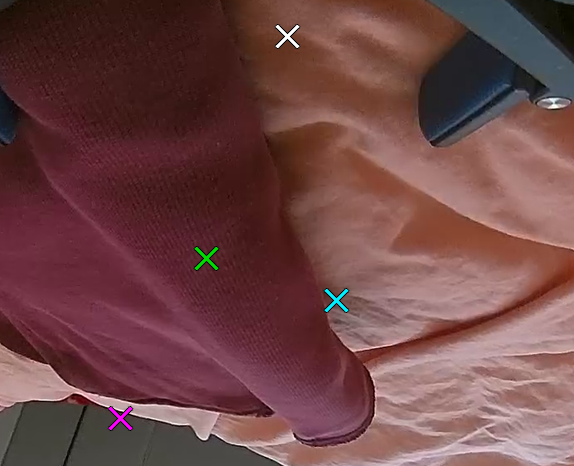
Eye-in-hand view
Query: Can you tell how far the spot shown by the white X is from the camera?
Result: 14.5 centimetres
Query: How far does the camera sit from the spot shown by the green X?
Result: 15.7 centimetres
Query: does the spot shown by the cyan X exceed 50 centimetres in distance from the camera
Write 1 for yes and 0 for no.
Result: 0
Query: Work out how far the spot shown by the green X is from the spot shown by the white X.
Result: 5.9 centimetres
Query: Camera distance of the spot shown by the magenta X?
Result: 195.3 centimetres
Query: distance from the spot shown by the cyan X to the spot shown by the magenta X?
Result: 186.7 centimetres
